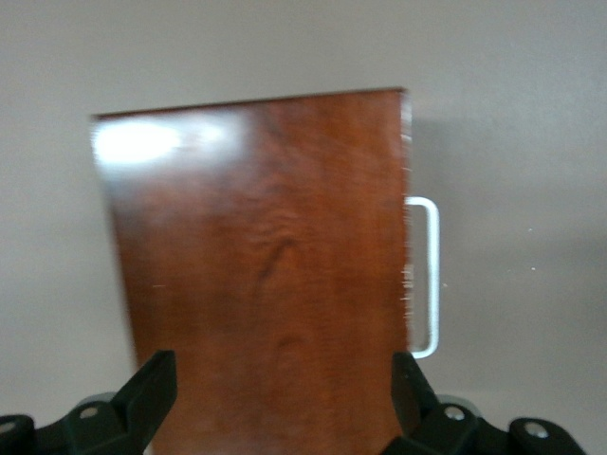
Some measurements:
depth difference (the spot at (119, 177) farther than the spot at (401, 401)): 175 millimeters
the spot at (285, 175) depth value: 299 millimeters
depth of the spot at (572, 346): 517 millimeters
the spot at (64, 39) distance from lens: 502 millimeters
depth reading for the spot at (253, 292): 320 millimeters
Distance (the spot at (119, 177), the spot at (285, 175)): 143 millimeters
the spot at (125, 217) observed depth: 318 millimeters
